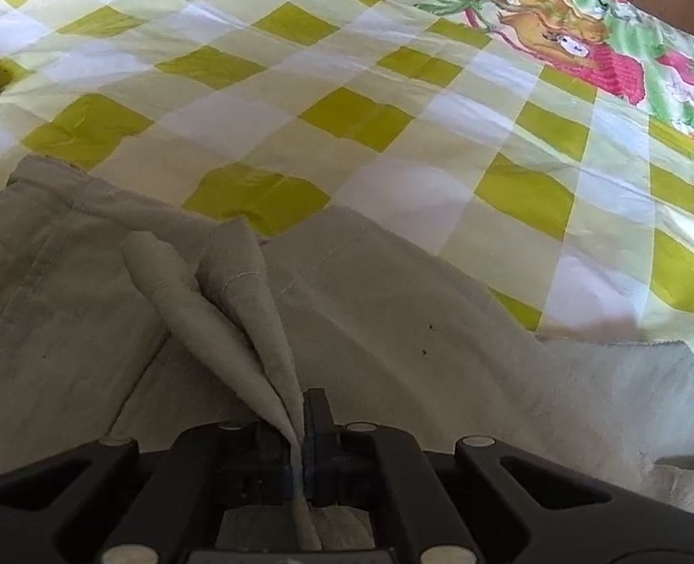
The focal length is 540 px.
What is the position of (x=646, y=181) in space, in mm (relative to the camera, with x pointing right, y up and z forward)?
(221, 71, 348)

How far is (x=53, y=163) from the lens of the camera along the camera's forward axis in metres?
0.229

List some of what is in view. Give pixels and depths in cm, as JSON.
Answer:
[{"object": "yellow-and-white checked cover", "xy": [357, 59], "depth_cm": 38.0}]

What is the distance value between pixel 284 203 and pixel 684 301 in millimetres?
223

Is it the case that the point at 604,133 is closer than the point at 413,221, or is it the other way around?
the point at 413,221

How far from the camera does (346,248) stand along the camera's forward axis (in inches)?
8.80

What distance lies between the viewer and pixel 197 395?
160 mm

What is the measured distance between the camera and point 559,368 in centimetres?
19.2

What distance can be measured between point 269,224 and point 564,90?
1.083ft

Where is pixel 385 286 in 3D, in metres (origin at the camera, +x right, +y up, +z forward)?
(0.014, -0.002, 0.194)

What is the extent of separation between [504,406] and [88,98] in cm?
27.8

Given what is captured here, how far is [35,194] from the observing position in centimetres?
21.3

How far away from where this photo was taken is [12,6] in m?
0.344

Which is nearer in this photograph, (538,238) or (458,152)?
(538,238)

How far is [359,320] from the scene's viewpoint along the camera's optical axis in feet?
0.588

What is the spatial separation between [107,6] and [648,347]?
0.448 m

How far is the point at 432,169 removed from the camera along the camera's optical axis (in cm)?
28.9

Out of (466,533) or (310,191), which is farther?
(310,191)
